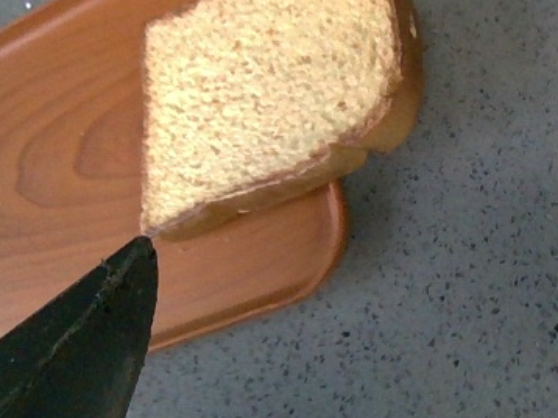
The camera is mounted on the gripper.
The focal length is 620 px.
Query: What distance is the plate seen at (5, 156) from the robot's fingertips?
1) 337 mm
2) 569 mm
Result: 1
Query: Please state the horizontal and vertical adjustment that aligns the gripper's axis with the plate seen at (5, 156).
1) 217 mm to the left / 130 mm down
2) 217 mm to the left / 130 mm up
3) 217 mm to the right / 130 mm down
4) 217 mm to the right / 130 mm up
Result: 1
